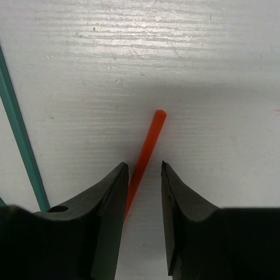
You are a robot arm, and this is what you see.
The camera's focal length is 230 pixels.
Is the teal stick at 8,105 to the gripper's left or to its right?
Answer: Left, I think.
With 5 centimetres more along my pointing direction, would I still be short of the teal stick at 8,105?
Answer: No.
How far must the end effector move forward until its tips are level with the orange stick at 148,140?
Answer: It's 1.2 centimetres.
